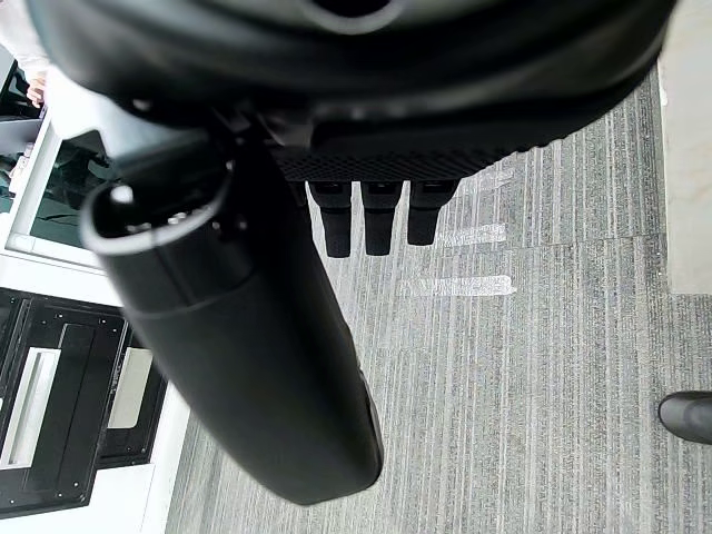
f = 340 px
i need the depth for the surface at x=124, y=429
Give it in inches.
49.0in
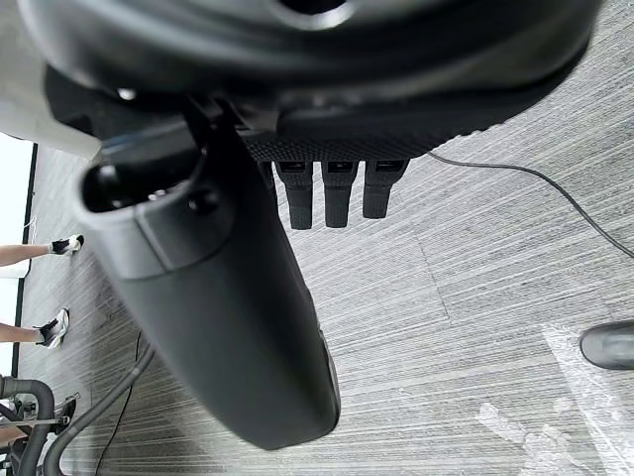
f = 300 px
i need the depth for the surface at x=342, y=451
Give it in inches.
28.3in
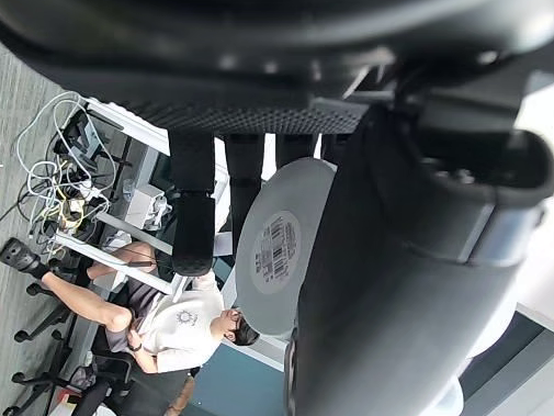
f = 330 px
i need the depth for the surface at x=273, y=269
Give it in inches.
4.0in
